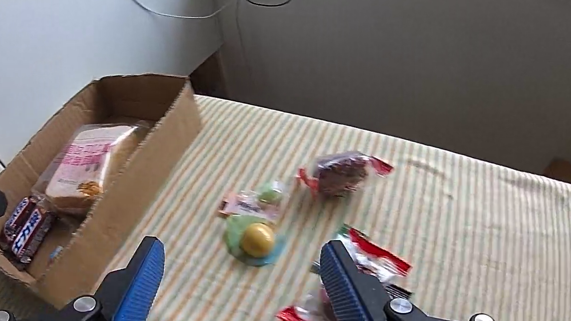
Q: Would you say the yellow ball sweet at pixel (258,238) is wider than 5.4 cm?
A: no
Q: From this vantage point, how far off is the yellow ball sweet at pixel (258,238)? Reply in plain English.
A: The range from the camera to the yellow ball sweet at pixel (258,238) is 231 mm.
